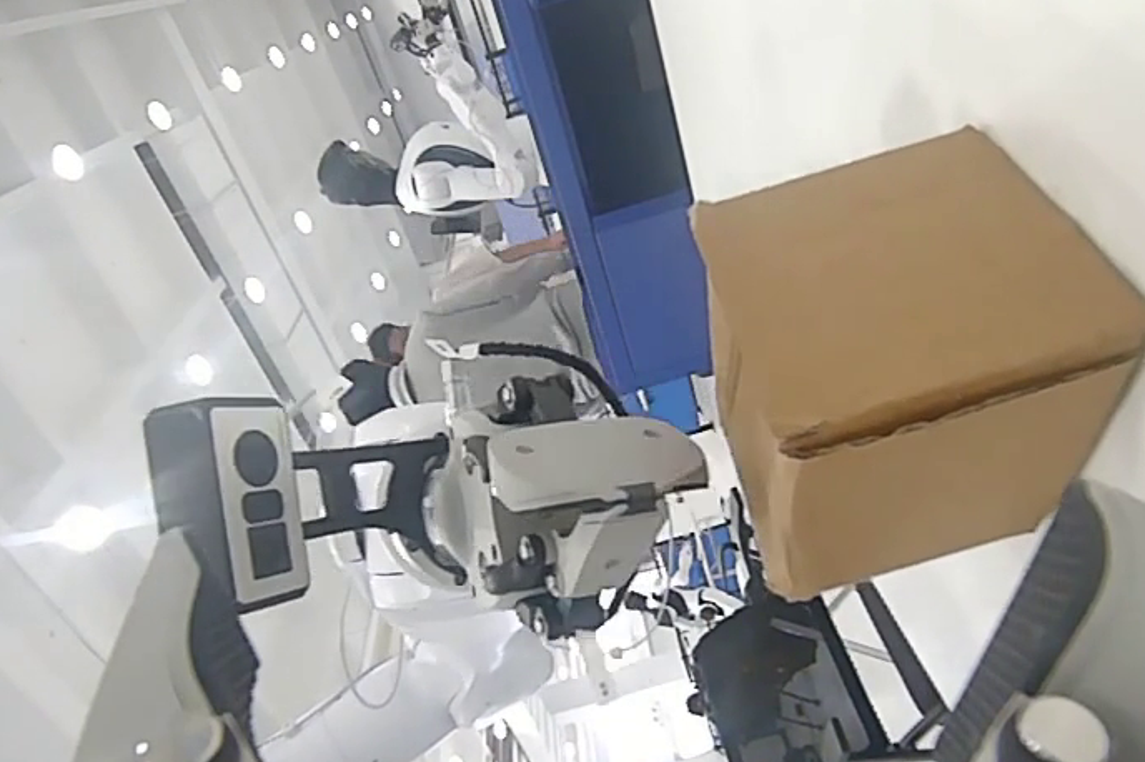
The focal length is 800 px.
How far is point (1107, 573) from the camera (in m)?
0.086
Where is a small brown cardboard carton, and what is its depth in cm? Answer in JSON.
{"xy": [921, 340], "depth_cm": 17.1}
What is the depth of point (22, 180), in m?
4.693
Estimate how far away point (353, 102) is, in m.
7.088
